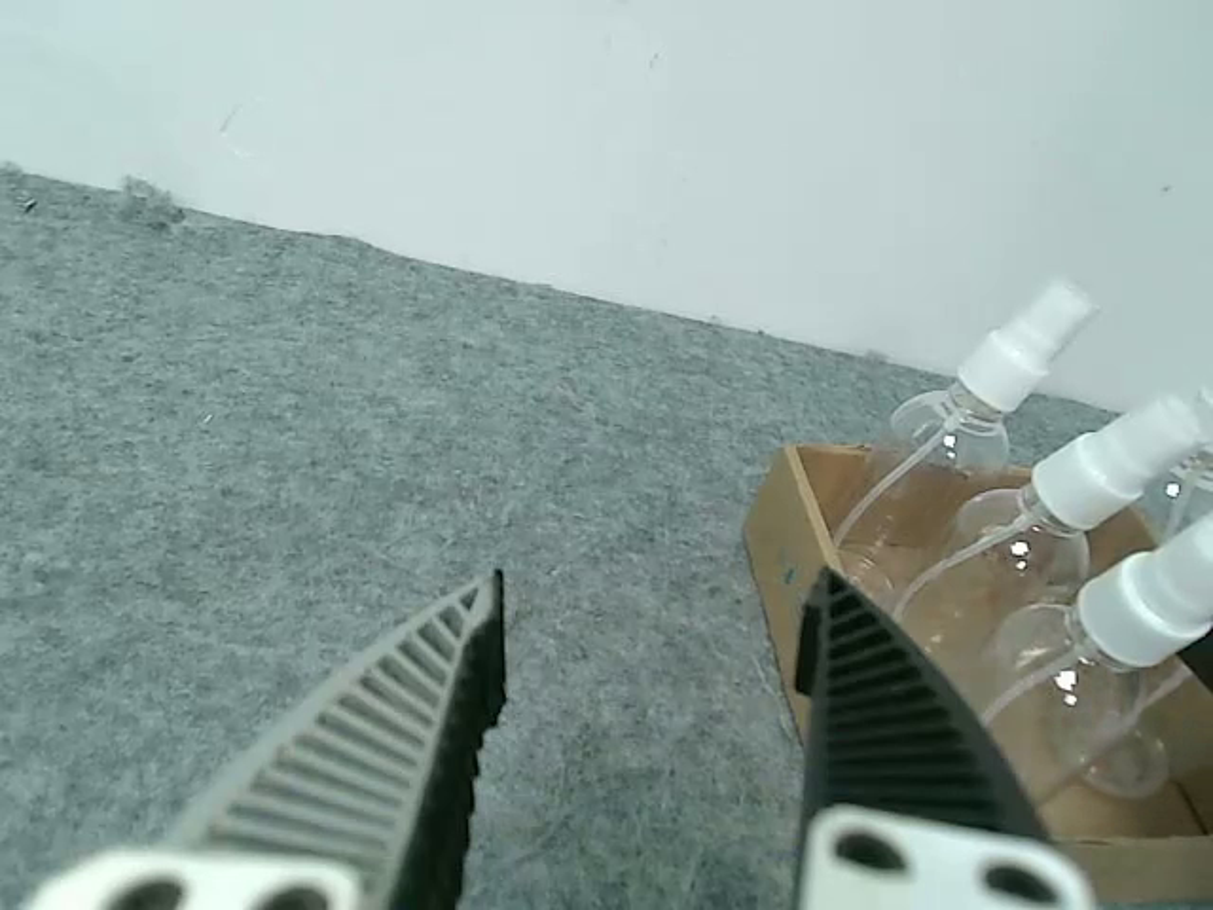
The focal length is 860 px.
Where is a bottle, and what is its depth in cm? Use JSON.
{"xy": [944, 436], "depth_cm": 32.7}
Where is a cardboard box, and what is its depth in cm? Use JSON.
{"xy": [802, 501], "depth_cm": 33.8}
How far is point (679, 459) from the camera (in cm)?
40.8
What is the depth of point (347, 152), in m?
0.458
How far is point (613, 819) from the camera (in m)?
0.277
